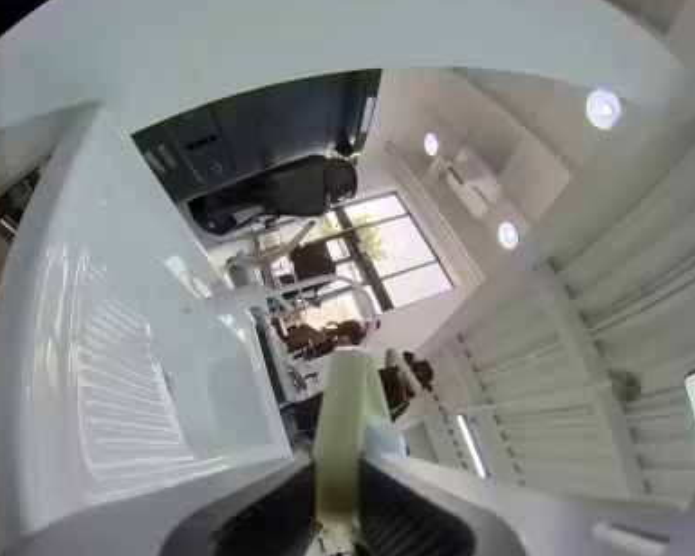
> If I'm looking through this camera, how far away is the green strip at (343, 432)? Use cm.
~9.8 cm
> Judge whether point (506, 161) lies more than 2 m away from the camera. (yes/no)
yes
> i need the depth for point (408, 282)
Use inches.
~243.8 in
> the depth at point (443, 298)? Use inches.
~230.6 in
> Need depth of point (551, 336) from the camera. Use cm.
~214.7 cm
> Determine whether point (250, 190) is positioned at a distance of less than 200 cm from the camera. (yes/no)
yes
